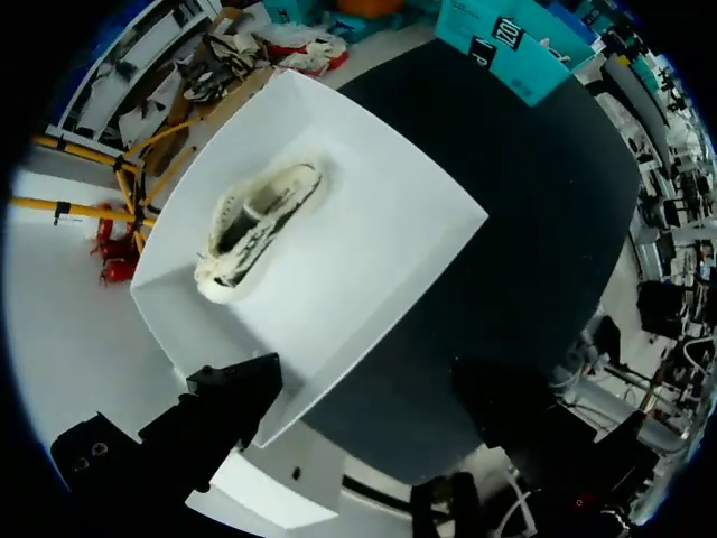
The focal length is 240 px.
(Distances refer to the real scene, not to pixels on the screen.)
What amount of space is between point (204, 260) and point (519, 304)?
19.83 inches

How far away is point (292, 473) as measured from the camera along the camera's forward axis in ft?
1.227

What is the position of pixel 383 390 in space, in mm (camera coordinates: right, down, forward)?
(32, 188, 354)

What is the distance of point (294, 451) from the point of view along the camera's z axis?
368 millimetres

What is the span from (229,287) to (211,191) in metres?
0.142

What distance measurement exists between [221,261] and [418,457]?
19.42 inches

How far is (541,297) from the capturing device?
13.47 inches

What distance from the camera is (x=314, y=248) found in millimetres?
343

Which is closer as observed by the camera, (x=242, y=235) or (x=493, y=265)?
(x=242, y=235)

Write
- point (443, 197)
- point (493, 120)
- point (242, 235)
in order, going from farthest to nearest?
1. point (493, 120)
2. point (242, 235)
3. point (443, 197)

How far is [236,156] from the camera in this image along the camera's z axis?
0.261 metres

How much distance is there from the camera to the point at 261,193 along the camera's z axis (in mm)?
307

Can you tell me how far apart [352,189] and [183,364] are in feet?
1.144

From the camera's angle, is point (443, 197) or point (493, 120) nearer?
point (443, 197)

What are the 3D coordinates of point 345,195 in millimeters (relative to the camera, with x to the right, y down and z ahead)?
(-28, -118, 338)

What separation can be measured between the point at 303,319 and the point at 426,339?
19.1 centimetres

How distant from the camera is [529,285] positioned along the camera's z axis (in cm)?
34.2

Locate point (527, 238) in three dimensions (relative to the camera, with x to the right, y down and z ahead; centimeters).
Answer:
(28.3, -6.4, 33.8)

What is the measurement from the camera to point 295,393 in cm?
33.6

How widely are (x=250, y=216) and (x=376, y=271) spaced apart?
0.626 ft

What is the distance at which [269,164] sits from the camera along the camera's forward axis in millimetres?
336

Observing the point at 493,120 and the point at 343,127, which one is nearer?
the point at 343,127

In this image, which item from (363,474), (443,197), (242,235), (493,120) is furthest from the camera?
(363,474)
